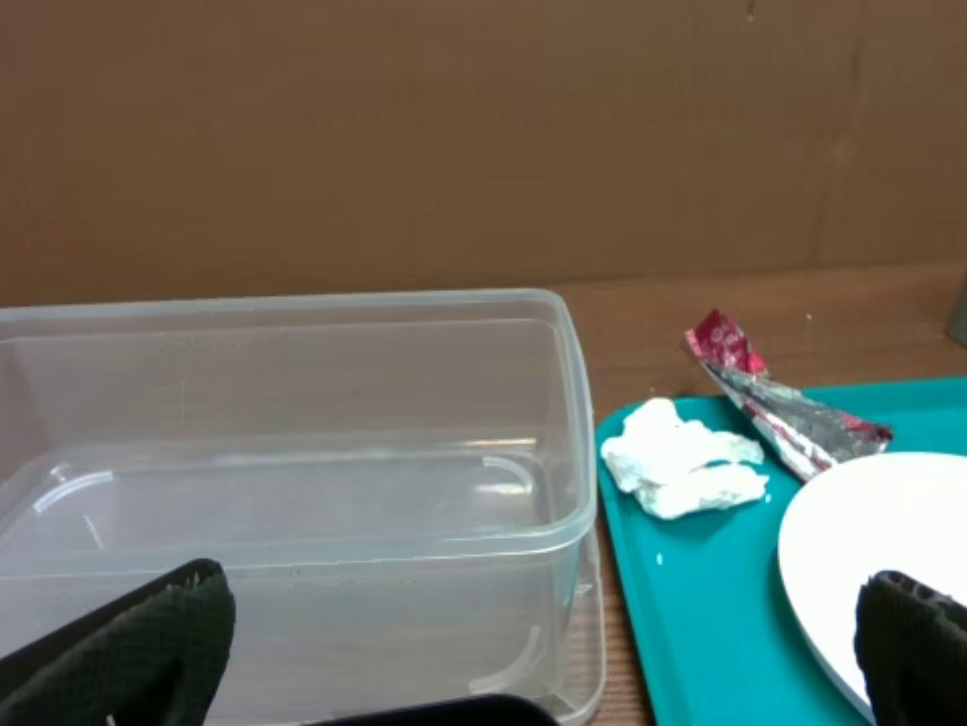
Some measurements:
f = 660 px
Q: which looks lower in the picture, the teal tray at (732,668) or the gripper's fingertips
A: The teal tray at (732,668).
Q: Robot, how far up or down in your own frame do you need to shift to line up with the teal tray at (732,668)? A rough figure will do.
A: 158 mm down.
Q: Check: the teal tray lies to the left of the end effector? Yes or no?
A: No.
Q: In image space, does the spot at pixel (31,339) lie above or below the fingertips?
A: Above.
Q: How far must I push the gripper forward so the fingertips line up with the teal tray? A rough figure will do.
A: Roughly 115 mm.
